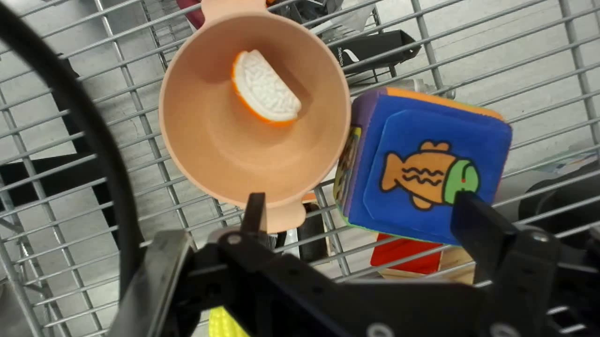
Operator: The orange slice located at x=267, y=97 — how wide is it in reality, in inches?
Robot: approx. 1.2 inches
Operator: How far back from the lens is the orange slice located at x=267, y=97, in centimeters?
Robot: approx. 23.2 centimeters
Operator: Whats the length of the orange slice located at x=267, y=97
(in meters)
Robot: approx. 0.055 meters
